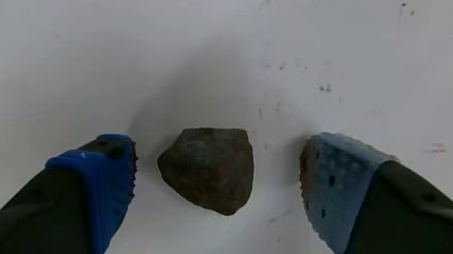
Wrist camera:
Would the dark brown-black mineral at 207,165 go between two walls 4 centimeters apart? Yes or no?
Yes.
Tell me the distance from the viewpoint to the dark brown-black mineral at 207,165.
It's about 10.4 centimeters away.
